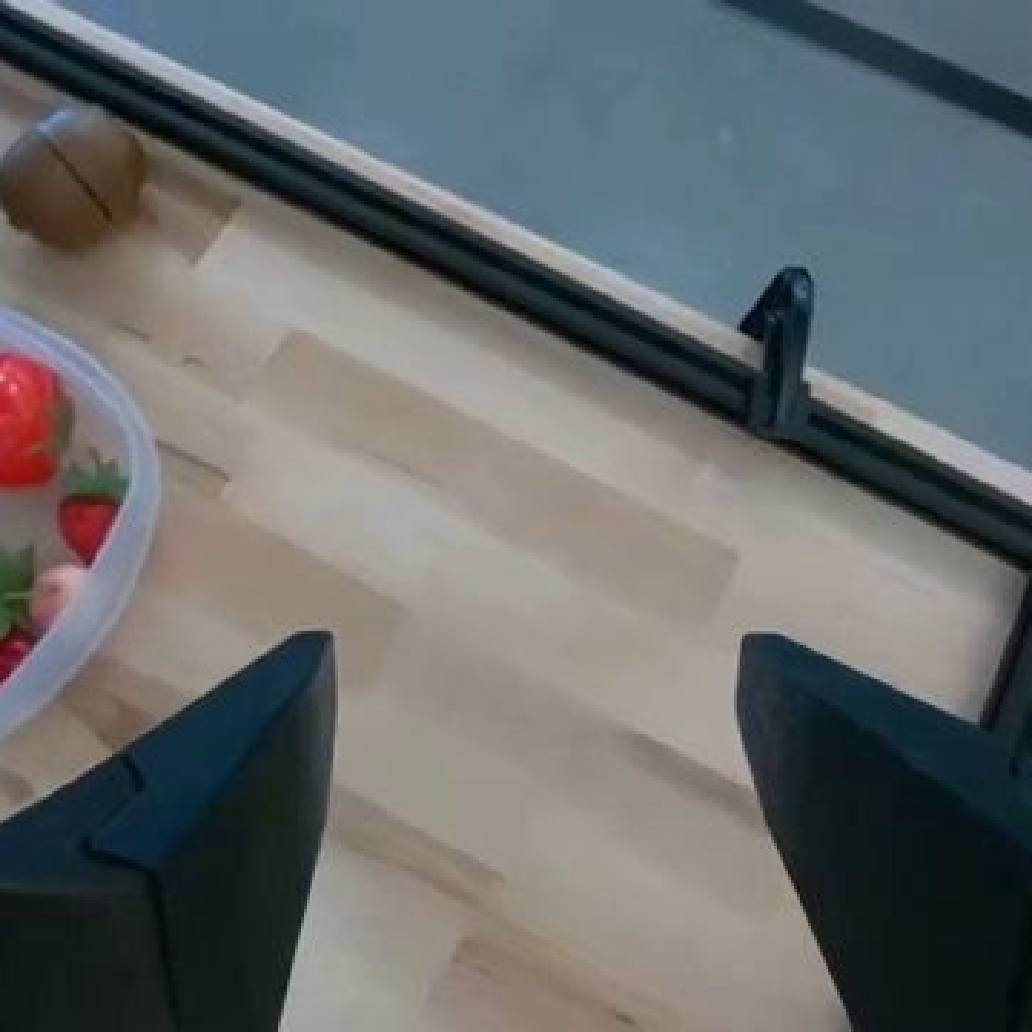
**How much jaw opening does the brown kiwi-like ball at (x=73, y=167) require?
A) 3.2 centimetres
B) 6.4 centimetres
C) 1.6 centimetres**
B

